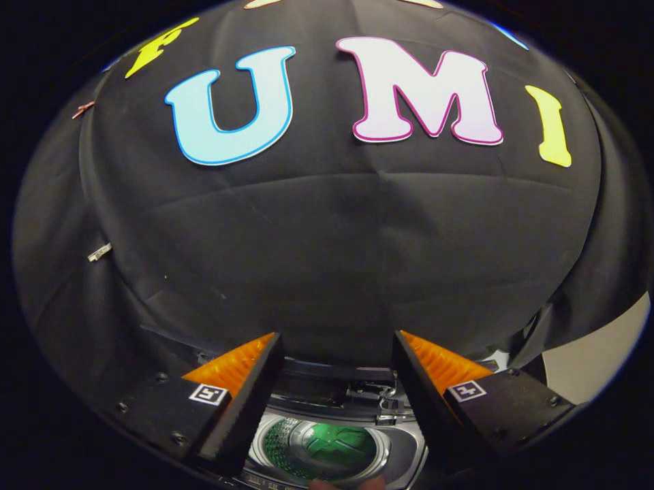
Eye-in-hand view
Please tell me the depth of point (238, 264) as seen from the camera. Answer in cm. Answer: 55.5 centimeters
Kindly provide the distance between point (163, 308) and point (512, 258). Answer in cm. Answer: 127.5 centimeters
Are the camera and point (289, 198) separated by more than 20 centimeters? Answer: yes
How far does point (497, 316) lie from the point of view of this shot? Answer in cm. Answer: 61.3 centimeters
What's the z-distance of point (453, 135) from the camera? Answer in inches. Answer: 14.0 inches
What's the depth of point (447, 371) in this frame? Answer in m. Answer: 0.084 meters
